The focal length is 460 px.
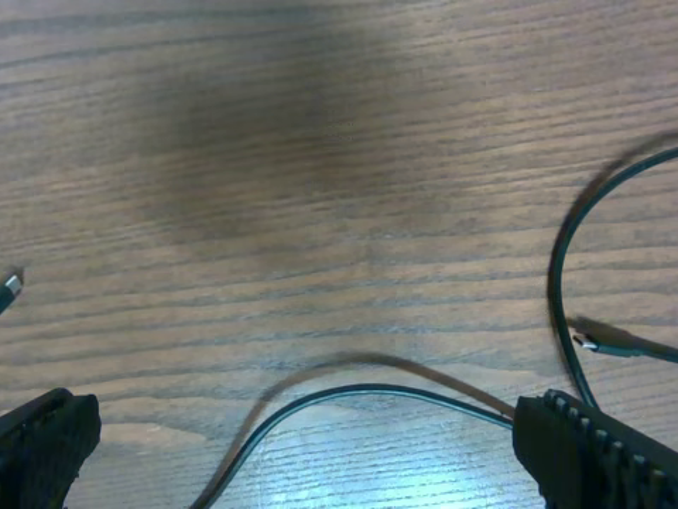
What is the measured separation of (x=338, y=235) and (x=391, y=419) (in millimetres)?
91

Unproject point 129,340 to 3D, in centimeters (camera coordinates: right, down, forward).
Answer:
(-10.2, 4.2, 21.6)

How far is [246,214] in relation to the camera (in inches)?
8.71

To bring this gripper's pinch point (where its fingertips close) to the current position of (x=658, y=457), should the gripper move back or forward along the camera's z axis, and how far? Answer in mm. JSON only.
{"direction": "back", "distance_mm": 22}

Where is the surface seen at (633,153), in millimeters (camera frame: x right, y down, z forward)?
(141, -49, 229)

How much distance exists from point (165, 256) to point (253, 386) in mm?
76

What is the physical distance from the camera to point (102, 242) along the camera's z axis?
8.60 inches

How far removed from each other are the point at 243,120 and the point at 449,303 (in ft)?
0.44

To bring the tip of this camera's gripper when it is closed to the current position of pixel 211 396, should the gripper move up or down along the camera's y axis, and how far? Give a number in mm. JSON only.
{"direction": "down", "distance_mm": 34}

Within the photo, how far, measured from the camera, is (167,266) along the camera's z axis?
8.61 inches

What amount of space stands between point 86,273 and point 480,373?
0.645 feet

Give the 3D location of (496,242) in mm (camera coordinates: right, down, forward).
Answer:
(75, -6, 224)

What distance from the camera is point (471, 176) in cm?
22.6

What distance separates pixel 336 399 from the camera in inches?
8.58

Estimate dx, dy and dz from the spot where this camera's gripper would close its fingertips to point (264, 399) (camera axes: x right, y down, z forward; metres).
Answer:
(-0.028, 0.035, 0.122)

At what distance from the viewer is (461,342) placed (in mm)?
221

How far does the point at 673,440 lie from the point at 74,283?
29.4 centimetres

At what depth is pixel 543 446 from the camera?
90 mm

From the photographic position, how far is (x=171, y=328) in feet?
0.71

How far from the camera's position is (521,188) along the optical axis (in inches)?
8.90

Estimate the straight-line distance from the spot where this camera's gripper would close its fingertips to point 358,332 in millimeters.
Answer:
126

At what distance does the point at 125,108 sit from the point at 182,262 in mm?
83
